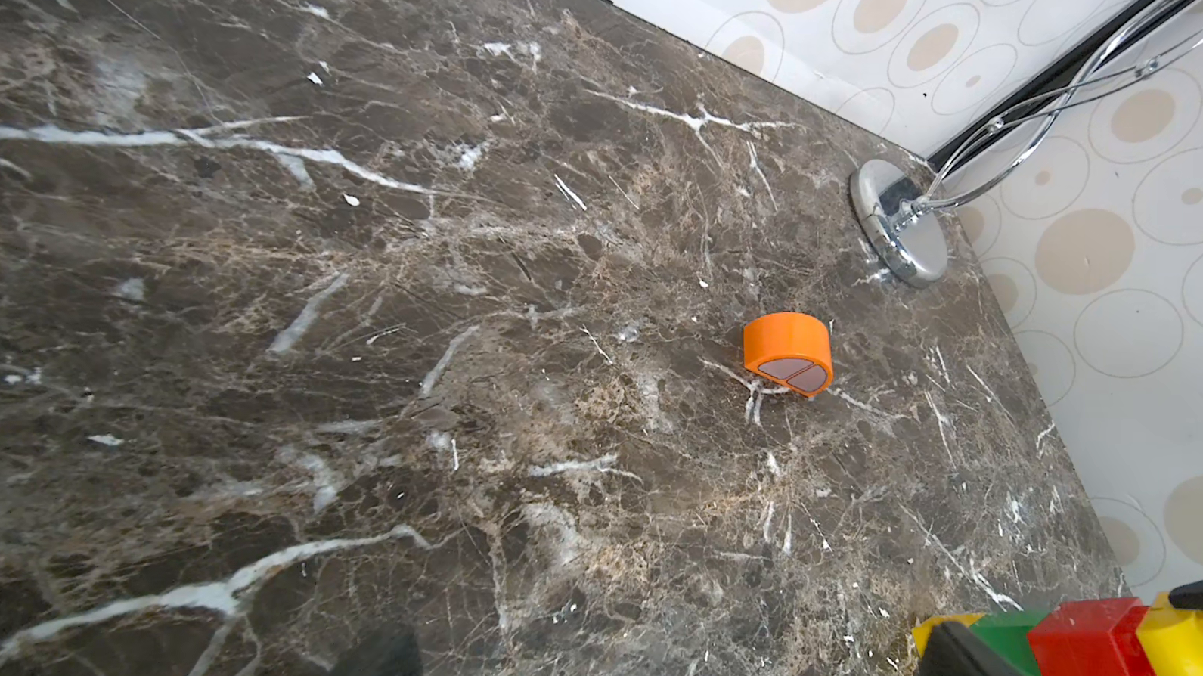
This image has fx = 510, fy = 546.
Query: how wide is the orange dome, more than 100 millimetres? Answer yes or no.
Result: no
